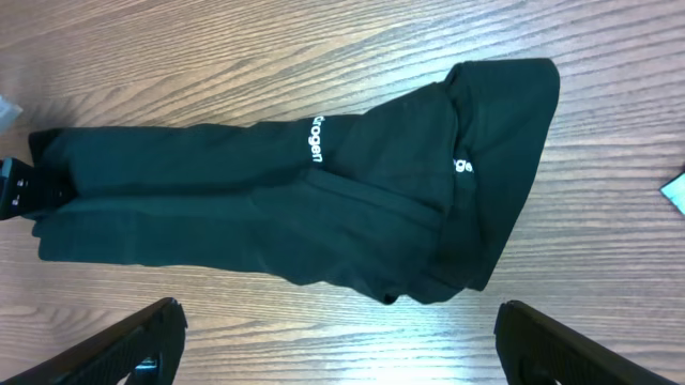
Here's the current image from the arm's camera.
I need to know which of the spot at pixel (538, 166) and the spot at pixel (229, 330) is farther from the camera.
The spot at pixel (229, 330).
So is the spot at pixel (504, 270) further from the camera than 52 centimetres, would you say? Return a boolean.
False
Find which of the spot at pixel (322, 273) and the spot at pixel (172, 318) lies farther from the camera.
The spot at pixel (322, 273).
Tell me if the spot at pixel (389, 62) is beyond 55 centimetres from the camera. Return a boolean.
False
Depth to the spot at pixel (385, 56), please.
32.3 centimetres.
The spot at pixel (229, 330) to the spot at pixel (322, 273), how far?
15.1 centimetres.
